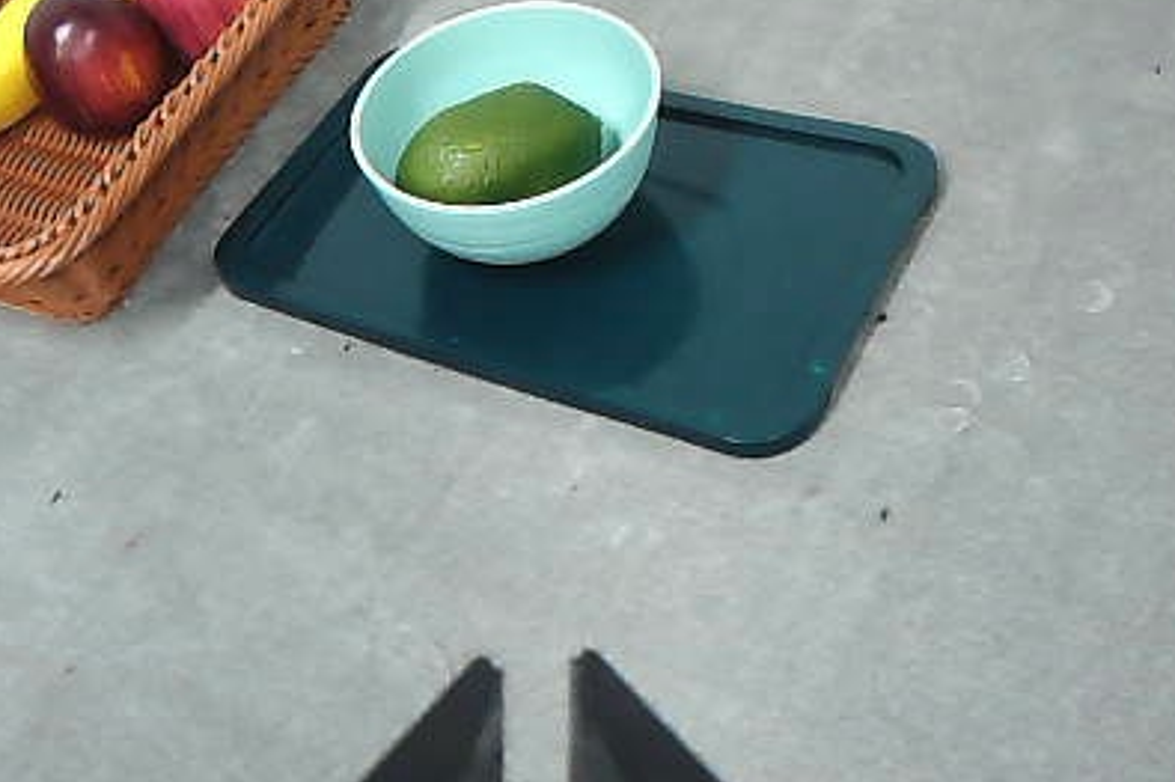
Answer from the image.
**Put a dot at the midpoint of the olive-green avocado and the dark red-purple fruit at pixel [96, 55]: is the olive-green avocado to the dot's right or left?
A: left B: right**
B: right

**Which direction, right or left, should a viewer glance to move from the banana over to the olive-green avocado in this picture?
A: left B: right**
B: right

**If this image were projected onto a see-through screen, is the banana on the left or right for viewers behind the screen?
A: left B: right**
B: right

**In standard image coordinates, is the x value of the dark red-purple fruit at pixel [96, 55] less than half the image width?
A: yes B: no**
A: yes

